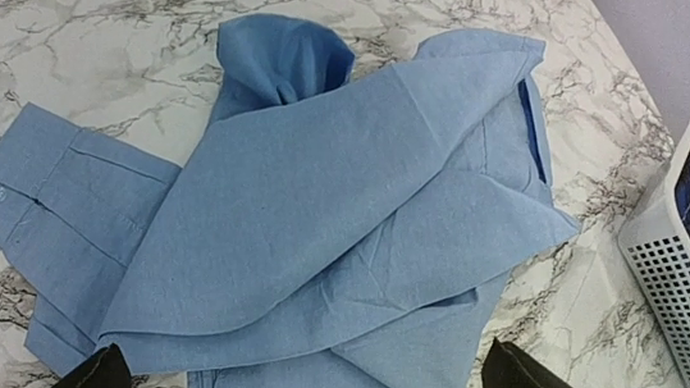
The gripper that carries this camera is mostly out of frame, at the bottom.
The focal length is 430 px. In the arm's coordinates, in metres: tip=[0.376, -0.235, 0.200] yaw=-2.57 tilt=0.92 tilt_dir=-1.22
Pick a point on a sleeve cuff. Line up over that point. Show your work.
Sleeve cuff: pixel (19, 205)
Where the gripper would land: (236, 361)
Gap right in the picture ≈ -0.160 m
Gap up in the picture ≈ 0.092 m
Picture right, in the arm's axes = (cos(yaw), sin(yaw)) = (cos(-2.57), sin(-2.57)) = (-0.841, -0.541)
Picture up, in the arm's axes = (-sin(yaw), cos(yaw)) = (0.541, -0.841)
Move = gap right · picture right + gap up · picture up = -0.160 · (-0.841, -0.541) + 0.092 · (0.541, -0.841) = (0.184, 0.009) m
Goal = tip + move = (0.376, -0.235) + (0.184, 0.009) = (0.560, -0.226) m
Length of the move = √(0.184² + 0.009²) = 0.184 m
Lined up before moving (within 0.02 m)? 0.184 ≥ 0.02, so no
